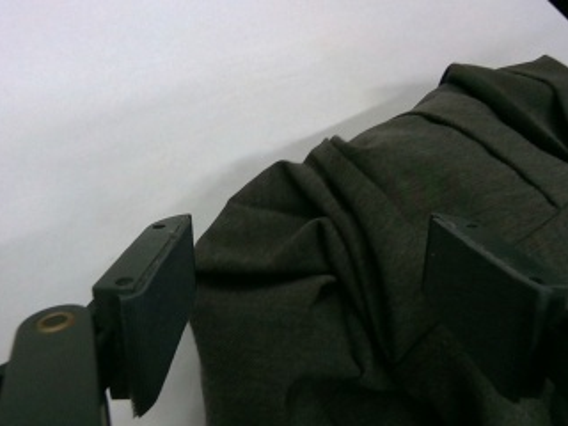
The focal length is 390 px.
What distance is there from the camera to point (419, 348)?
121 millimetres

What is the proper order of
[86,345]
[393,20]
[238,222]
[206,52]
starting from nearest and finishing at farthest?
1. [86,345]
2. [238,222]
3. [206,52]
4. [393,20]

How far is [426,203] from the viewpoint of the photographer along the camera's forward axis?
136 millimetres

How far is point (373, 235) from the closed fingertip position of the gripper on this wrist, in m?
0.024

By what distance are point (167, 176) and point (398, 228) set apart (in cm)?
11.9

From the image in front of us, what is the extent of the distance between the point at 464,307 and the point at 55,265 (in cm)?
15.6

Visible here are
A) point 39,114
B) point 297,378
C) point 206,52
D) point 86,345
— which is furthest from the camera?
point 206,52

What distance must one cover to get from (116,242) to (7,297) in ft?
0.149

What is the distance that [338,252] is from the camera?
4.60 inches

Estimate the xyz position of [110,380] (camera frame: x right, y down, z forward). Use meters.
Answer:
(-0.030, 0.029, 0.066)

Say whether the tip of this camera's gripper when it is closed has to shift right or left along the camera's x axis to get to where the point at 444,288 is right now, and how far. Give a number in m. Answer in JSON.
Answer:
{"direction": "right", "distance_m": 0.028}

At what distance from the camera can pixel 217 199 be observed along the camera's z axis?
0.650ft

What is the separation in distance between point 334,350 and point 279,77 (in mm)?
192

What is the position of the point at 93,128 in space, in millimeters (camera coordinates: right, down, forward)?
(-97, -43, 194)

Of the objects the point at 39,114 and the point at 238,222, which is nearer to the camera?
the point at 238,222

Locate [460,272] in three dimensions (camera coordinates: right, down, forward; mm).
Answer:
(38, 13, 83)

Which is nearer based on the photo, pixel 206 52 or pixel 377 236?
pixel 377 236

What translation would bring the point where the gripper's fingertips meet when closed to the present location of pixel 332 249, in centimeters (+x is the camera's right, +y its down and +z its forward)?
(0.6, 0.3, 0.4)

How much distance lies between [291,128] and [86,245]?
0.429ft

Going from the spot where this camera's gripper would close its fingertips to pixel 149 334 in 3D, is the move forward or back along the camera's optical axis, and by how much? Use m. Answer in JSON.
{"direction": "back", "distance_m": 0.044}

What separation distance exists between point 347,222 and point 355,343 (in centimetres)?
4.5

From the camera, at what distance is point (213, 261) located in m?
0.120

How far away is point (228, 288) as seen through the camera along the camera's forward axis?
11.8 cm

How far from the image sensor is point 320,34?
0.923 ft

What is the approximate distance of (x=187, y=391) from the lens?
0.156m

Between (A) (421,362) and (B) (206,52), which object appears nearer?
(A) (421,362)

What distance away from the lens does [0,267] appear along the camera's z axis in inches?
6.08
